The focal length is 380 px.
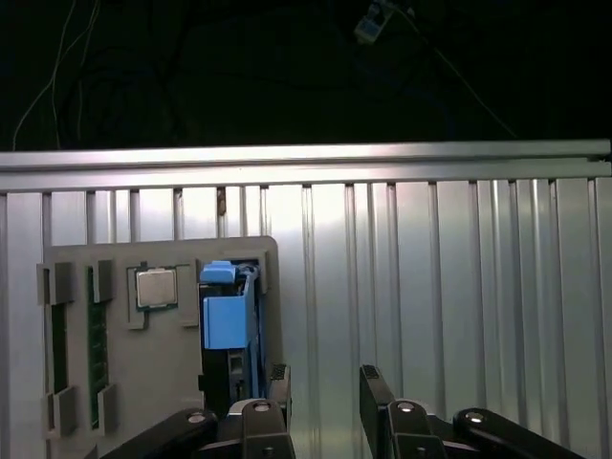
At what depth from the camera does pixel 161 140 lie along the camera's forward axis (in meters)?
1.146

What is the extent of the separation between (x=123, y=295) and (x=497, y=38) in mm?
1351

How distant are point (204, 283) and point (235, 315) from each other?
0.91 inches

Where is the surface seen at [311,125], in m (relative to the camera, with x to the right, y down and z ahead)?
(0.017, -0.336, 1.166)

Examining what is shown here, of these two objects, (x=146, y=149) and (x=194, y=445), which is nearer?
(x=194, y=445)

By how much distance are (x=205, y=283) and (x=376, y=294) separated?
0.662 feet

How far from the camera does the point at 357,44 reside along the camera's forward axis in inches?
46.27

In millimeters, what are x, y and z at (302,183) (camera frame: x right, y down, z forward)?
(-3, -48, 355)

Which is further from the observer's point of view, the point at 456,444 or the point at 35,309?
the point at 35,309

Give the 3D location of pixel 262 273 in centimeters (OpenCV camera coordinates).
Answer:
(-3.6, 3.2, 31.5)

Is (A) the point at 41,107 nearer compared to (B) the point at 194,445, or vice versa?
(B) the point at 194,445

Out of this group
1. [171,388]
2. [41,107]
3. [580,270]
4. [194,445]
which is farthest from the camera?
[41,107]

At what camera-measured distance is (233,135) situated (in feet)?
3.785

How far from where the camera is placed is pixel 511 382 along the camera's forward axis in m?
0.357

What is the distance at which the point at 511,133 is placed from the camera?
3.916 feet

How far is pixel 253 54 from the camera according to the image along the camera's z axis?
3.798 feet

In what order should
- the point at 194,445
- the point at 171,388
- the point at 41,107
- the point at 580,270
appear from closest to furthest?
the point at 194,445, the point at 171,388, the point at 580,270, the point at 41,107

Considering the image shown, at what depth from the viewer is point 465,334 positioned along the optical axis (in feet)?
1.168

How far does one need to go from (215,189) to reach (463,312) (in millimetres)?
260

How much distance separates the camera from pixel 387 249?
356mm

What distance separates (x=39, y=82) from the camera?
45.20 inches

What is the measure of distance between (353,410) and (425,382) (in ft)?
0.237

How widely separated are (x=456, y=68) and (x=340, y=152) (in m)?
1.052
